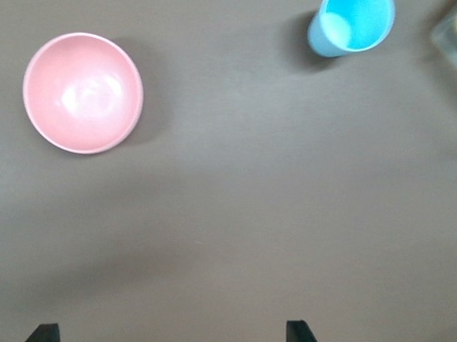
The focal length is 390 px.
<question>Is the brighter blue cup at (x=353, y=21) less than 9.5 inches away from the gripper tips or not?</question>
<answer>no</answer>
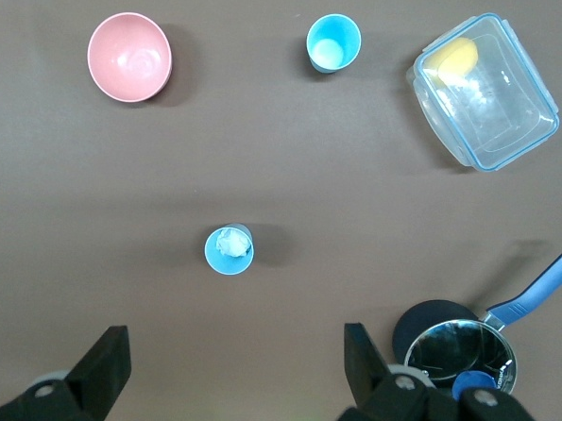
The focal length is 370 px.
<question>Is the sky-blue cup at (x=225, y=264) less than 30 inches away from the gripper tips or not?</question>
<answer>yes</answer>
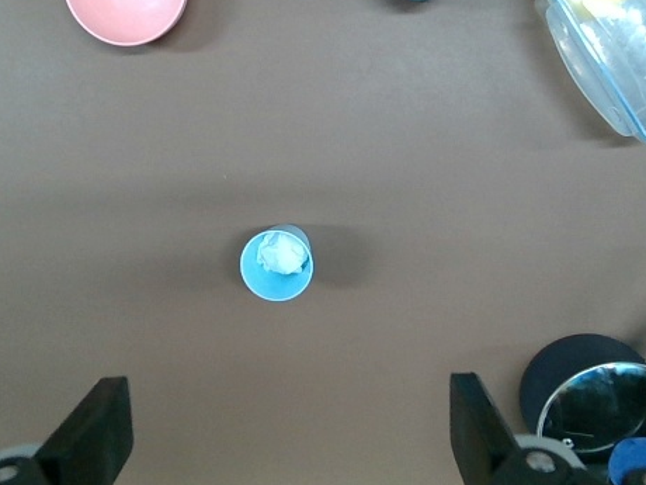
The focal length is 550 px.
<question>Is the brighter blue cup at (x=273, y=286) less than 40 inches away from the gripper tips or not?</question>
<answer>yes</answer>
